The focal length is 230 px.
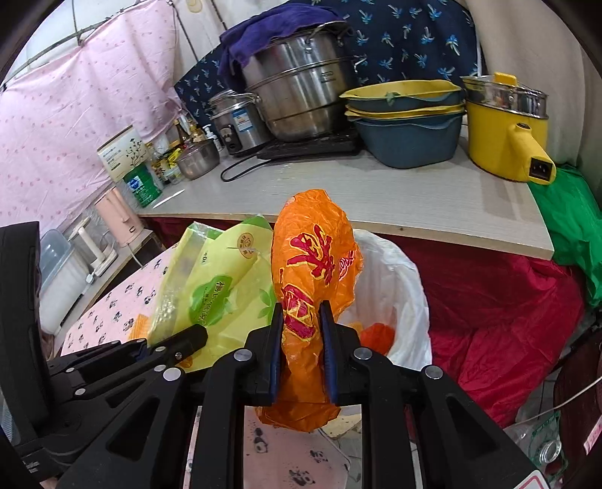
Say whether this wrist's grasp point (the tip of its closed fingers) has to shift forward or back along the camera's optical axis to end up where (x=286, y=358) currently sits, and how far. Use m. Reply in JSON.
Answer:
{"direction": "back", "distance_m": 0.041}

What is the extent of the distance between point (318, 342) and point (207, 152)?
2.918ft

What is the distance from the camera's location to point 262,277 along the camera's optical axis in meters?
0.181

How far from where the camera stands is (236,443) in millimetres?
43

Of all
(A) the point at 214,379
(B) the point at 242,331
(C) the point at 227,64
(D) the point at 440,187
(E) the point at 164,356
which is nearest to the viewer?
(A) the point at 214,379

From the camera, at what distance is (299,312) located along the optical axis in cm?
9.7

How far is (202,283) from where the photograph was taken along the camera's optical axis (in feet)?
0.516

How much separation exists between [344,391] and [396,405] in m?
0.018

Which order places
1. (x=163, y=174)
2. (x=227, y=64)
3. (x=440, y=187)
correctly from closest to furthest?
1. (x=440, y=187)
2. (x=227, y=64)
3. (x=163, y=174)

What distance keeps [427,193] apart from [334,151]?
0.814 feet

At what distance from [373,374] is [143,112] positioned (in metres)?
1.407

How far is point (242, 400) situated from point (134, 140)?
112.9cm

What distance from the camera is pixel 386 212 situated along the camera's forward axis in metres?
0.295

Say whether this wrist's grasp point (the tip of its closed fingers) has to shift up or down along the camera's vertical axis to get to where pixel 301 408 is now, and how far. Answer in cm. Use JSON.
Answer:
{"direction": "down", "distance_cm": 3.0}

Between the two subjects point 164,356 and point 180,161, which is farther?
point 180,161

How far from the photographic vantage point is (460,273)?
1.225ft

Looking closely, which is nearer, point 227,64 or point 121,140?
point 227,64

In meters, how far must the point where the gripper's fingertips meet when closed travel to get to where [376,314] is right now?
0.260

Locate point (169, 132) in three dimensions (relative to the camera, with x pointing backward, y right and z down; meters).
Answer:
(-1.075, -0.780, -0.705)

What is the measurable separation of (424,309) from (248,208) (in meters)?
0.354

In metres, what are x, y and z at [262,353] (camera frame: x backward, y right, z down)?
(-0.081, -0.015, 0.038)

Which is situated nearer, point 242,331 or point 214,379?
point 214,379

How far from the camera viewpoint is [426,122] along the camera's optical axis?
0.278 m

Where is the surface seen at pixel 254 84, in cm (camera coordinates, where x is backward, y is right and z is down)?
(-42.6, -11.1, -38.7)

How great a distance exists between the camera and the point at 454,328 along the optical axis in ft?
1.609

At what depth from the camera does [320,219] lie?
13.6 cm

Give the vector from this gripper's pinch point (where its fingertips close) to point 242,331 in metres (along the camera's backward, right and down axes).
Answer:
(-0.036, -0.047, 0.023)
